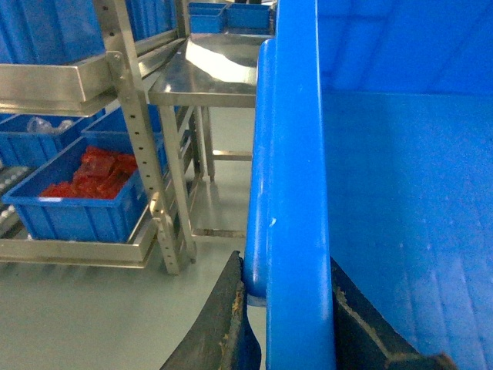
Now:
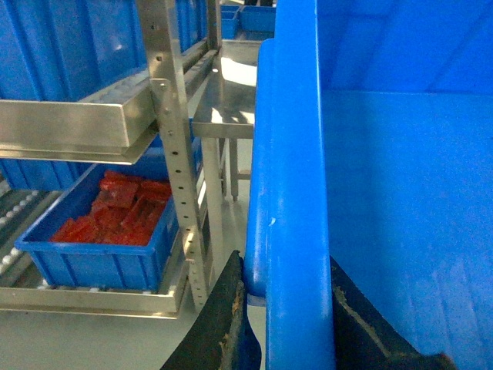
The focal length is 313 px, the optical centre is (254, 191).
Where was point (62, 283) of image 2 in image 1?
[44, 236]
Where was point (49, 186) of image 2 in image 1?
[40, 161]
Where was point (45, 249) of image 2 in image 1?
[28, 202]
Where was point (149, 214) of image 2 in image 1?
[122, 182]
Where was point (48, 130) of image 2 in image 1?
[16, 89]
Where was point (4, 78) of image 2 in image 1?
out of view
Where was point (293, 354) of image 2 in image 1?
on the gripper
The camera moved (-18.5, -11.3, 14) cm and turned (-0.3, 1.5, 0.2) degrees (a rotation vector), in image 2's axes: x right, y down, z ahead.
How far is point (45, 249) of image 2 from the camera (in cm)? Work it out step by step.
In image 1: (28, 202)
Lens distortion: small
Without the rotation = (28, 202) rotated by (0.3, -1.5, -0.2) degrees = (15, 201)
Shift in y = 201 - 249 = -48 px
Pixels from centre = 201 - 191 = 10 px
Depth = (focal length · move down - pixels from centre · move ahead) / shift = (313 · (-11.3) - 10 · 14) / (-48) = (-3536.9 - 140) / (-48) = -3676.9 / (-48) = 76.6 cm
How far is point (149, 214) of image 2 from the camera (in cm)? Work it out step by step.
In image 1: (122, 182)
Lens distortion: small
Without the rotation = (122, 182) rotated by (0.3, -1.5, -0.2) degrees = (112, 181)
Shift in x = 112 - 149 = -37 px
Pixels from centre = 112 - 254 = -142 px
Depth = (focal length · move right - pixels from centre · move ahead) / shift = (313 · (-18.5) - (-142) · 14) / (-37) = (-5790.5 - (-1988)) / (-37) = -3802.5 / (-37) = 102.8 cm
